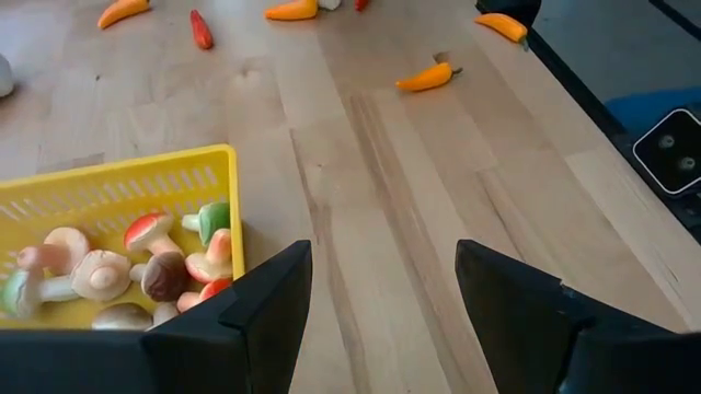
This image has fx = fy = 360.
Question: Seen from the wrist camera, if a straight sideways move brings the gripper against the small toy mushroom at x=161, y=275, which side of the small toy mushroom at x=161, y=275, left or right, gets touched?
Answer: Right

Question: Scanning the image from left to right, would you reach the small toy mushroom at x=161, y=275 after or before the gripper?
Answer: Before

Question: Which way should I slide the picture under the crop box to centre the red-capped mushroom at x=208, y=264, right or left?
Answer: Right

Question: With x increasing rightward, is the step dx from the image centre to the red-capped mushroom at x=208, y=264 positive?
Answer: No

